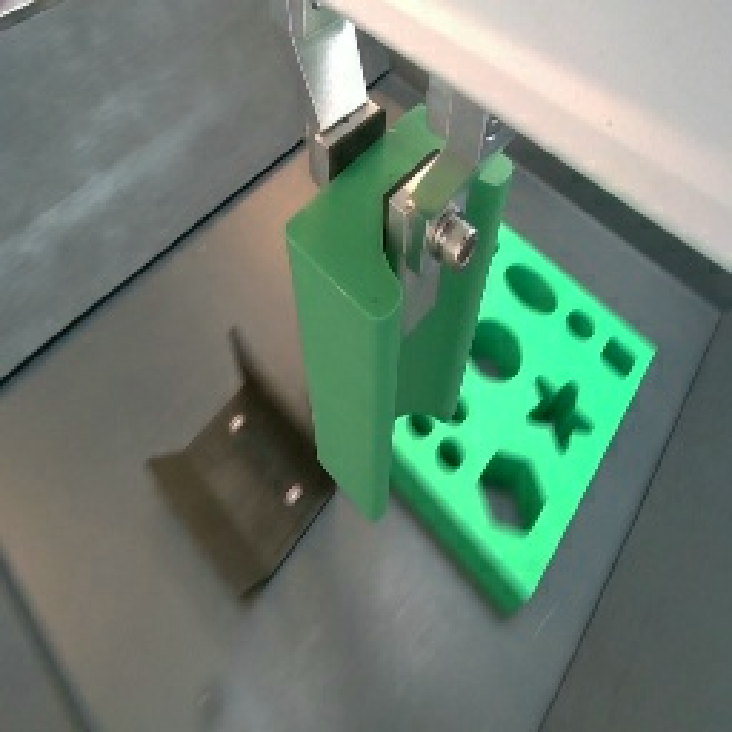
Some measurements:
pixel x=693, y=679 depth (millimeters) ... 289
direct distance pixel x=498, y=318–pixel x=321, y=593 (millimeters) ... 244
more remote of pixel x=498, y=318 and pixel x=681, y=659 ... pixel x=498, y=318
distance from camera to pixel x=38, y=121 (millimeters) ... 437
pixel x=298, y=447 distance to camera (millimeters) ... 394
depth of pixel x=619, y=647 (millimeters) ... 329
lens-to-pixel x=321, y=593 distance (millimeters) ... 363
